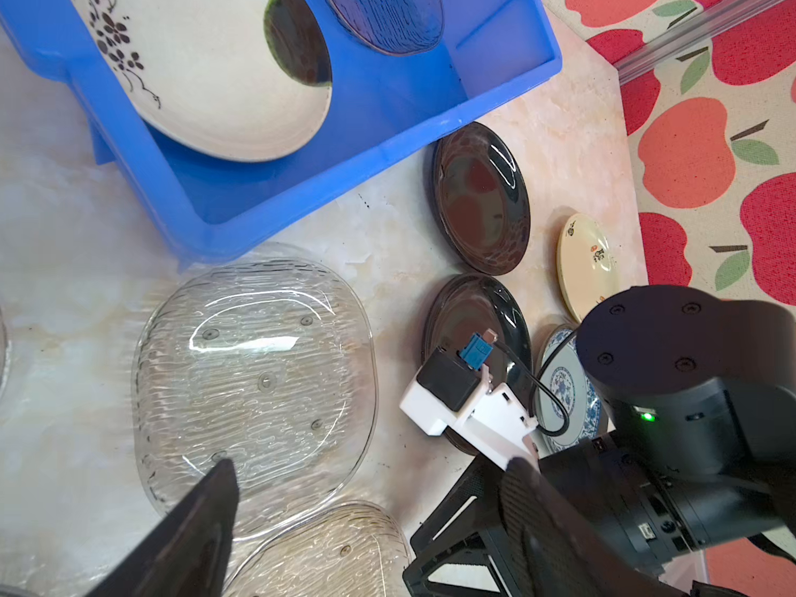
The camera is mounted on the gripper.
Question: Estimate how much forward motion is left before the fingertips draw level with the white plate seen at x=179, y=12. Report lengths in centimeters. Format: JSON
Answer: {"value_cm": 20.5}

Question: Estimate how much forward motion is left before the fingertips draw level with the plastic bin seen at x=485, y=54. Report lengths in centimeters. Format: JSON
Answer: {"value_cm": 35.1}

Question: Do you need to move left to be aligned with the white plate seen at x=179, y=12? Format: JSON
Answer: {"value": true}

